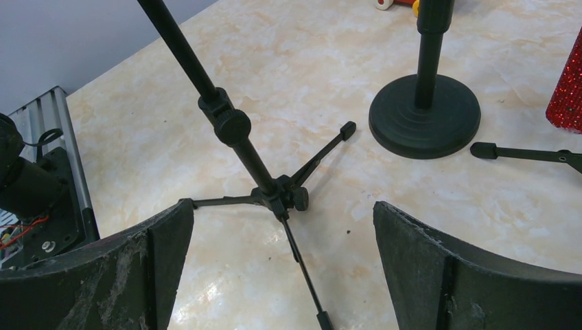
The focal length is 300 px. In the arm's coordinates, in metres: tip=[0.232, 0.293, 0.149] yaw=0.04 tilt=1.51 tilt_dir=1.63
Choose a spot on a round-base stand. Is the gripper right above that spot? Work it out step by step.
Round-base stand: pixel (421, 133)
Spot straight below the gripper: (325, 283)
Error right in the image ~ 0.107 m
Error up in the image ~ 0.130 m
Image right, in the arm's axes = (cos(yaw), sin(yaw)) = (cos(0.04), sin(0.04)) = (0.999, 0.040)
Image up, in the arm's axes = (-sin(yaw), cos(yaw)) = (-0.040, 0.999)
Move = error right * image right + error up * image up = 0.107 * (0.999, 0.040) + 0.130 * (-0.040, 0.999) = (0.102, 0.134) m
Goal = tip + move = (0.232, 0.293) + (0.102, 0.134) = (0.334, 0.427) m
Length of the move = sqrt(0.102**2 + 0.134**2) = 0.168 m
Lined up (within 0.02 m)? 0.168 >= 0.02, so no
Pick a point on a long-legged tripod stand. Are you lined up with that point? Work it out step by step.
Long-legged tripod stand: pixel (279, 194)
Spot straight below the gripper: (325, 283)
Error right in the image ~ -0.028 m
Error up in the image ~ 0.062 m
Image right, in the arm's axes = (cos(yaw), sin(yaw)) = (cos(0.04), sin(0.04)) = (0.999, 0.040)
Image up, in the arm's axes = (-sin(yaw), cos(yaw)) = (-0.040, 0.999)
Move = error right * image right + error up * image up = -0.028 * (0.999, 0.040) + 0.062 * (-0.040, 0.999) = (-0.030, 0.061) m
Goal = tip + move = (0.232, 0.293) + (-0.030, 0.061) = (0.202, 0.354) m
Length of the move = sqrt((-0.030)**2 + 0.061**2) = 0.068 m
Lined up (within 0.02 m)? 0.068 >= 0.02, so no
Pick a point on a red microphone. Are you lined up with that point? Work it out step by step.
Red microphone: pixel (564, 108)
Spot straight below the gripper: (325, 283)
Error right in the image ~ 0.185 m
Error up in the image ~ 0.083 m
Image right, in the arm's axes = (cos(yaw), sin(yaw)) = (cos(0.04), sin(0.04)) = (0.999, 0.040)
Image up, in the arm's axes = (-sin(yaw), cos(yaw)) = (-0.040, 0.999)
Move = error right * image right + error up * image up = 0.185 * (0.999, 0.040) + 0.083 * (-0.040, 0.999) = (0.181, 0.090) m
Goal = tip + move = (0.232, 0.293) + (0.181, 0.090) = (0.413, 0.383) m
Length of the move = sqrt(0.181**2 + 0.090**2) = 0.202 m
Lined up (within 0.02 m)? 0.202 >= 0.02, so no
